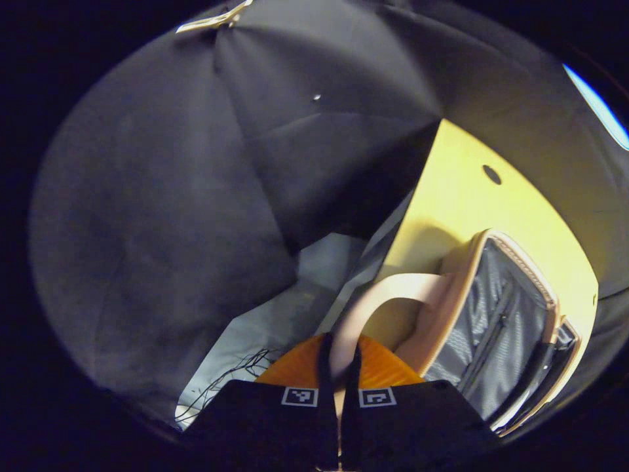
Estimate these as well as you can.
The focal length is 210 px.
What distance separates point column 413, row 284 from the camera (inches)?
The camera is 5.4 in from point column 413, row 284.
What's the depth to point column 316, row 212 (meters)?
Approximately 0.743 m.
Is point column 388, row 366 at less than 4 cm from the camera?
No
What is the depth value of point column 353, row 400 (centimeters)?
I'd say 5.8 cm.
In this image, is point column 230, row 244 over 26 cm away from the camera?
Yes
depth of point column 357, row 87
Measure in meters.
Close to 0.327 m.
